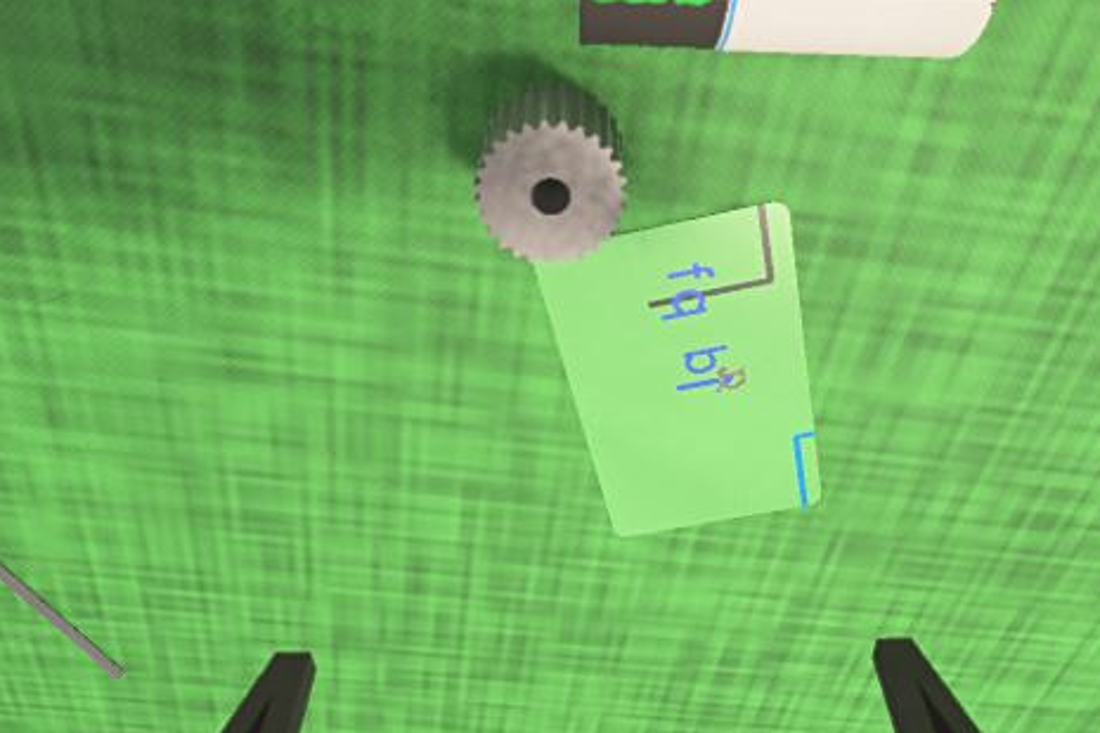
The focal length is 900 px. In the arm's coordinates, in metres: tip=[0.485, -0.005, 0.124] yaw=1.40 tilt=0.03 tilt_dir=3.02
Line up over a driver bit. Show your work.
Driver bit: pixel (27, 594)
Where the gripper would land: (589, 317)
Offset right in the image ≈ -0.154 m
Offset up in the image ≈ -0.083 m
Image right, in the arm's axes = (cos(yaw), sin(yaw)) = (cos(1.40), sin(1.40)) = (0.170, 0.985)
Image up, in the arm's axes = (-sin(yaw), cos(yaw)) = (-0.985, 0.170)
Move = offset right · image right + offset up · image up = -0.154 · (0.170, 0.985) + (-0.083) · (-0.985, 0.170) = (0.056, -0.166) m
Target = tip + move = (0.485, -0.005) + (0.056, -0.166) = (0.541, -0.171) m
Distance to move = √(0.056² + (-0.166)²) = 0.175 m
Already lined up (within 0.02 m)? 0.175 ≥ 0.02, so no
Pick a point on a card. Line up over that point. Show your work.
Card: pixel (689, 367)
Where the gripper would land: (589, 317)
Offset right in the image ≈ 0.023 m
Offset up in the image ≈ -0.014 m
Image right, in the arm's axes = (cos(yaw), sin(yaw)) = (cos(1.40), sin(1.40)) = (0.170, 0.985)
Image up, in the arm's axes = (-sin(yaw), cos(yaw)) = (-0.985, 0.170)
Move = offset right · image right + offset up · image up = 0.023 · (0.170, 0.985) + (-0.014) · (-0.985, 0.170) = (0.018, 0.020) m
Target = tip + move = (0.485, -0.005) + (0.018, 0.020) = (0.503, 0.015) m
Distance to move = √(0.018² + 0.020²) = 0.027 m
Already lined up (within 0.02 m)? 0.027 ≥ 0.02, so no
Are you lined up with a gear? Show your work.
Gear: pixel (552, 152)
Where the gripper would land: (589, 317)
Offset right in the image ≈ -0.006 m
Offset up in the image ≈ 0.046 m
Image right, in the arm's axes = (cos(yaw), sin(yaw)) = (cos(1.40), sin(1.40)) = (0.170, 0.985)
Image up, in the arm's axes = (-sin(yaw), cos(yaw)) = (-0.985, 0.170)
Move = offset right · image right + offset up · image up = -0.006 · (0.170, 0.985) + 0.046 · (-0.985, 0.170) = (-0.046, 0.002) m
Target = tip + move = (0.485, -0.005) + (-0.046, 0.002) = (0.439, -0.003) m
Distance to move = √((-0.046)² + 0.002²) = 0.046 m
Lined up (within 0.02 m)? 0.046 ≥ 0.02, so no
